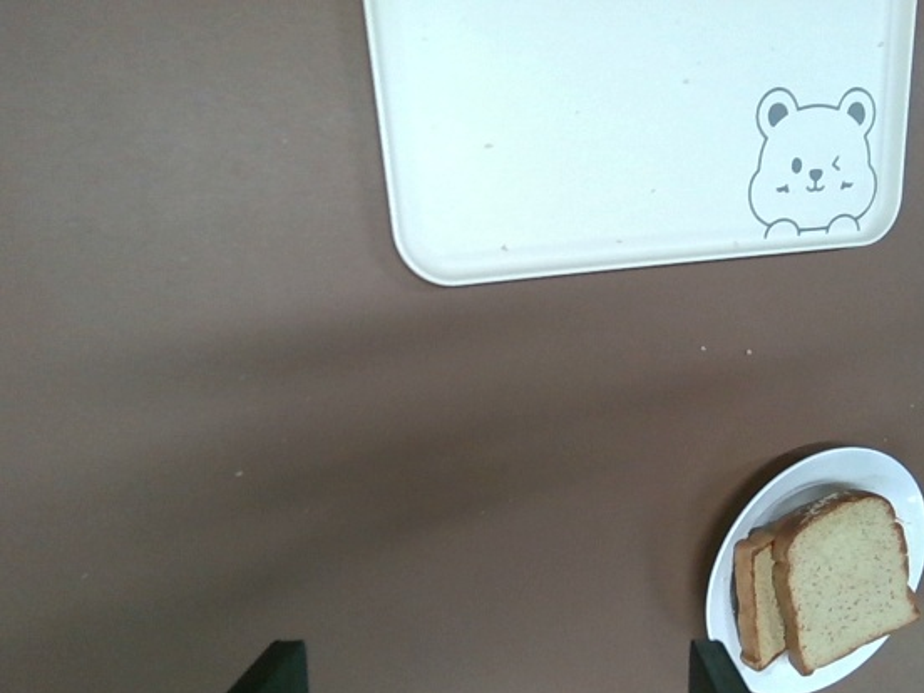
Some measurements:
Which direction, right or left, do you sweep the bread at (760,626) to get it closer to the gripper, as the camera sees it?
Left
Suppose you stand behind the camera facing the same way. Which shoulder, right or left, is the white plate at (849,467) farther from?
Left
Swiping the bread at (760,626) toward the gripper: right or left, from the camera's view?
Left
